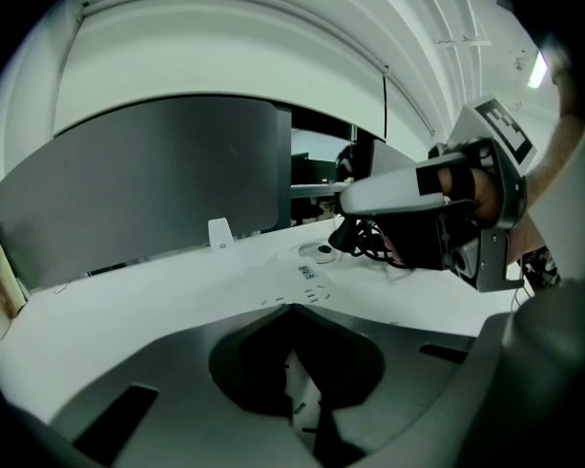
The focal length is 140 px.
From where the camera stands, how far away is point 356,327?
0.212 feet

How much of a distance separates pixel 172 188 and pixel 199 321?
18.8cm

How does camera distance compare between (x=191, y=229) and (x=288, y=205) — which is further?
(x=288, y=205)

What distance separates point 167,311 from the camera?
116 mm

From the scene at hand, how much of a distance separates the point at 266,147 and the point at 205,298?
0.247 meters

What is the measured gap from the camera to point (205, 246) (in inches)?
9.82

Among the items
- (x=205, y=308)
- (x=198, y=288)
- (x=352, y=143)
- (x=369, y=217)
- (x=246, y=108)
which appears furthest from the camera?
(x=352, y=143)

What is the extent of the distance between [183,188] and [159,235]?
0.087 meters

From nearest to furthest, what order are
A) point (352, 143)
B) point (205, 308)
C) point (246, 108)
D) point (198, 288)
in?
point (205, 308)
point (198, 288)
point (246, 108)
point (352, 143)

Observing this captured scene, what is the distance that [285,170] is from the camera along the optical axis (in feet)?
1.921

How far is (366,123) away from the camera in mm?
704

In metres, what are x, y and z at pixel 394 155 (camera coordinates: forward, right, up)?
(0.456, 0.398, 0.309)

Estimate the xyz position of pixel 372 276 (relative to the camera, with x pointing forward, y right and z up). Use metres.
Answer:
(0.200, 0.123, -0.065)

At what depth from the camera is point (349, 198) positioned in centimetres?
10.7

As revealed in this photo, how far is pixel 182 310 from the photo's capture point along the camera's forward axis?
0.400ft

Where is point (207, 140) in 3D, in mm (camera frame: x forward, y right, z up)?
(175, -126, 140)

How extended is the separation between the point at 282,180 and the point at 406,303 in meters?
0.580

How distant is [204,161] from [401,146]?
153.5 centimetres

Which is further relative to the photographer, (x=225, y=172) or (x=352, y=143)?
(x=352, y=143)

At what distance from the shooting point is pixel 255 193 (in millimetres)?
250

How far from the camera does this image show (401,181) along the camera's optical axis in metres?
0.084

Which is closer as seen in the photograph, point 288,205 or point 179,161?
point 179,161

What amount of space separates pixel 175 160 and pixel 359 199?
241 millimetres
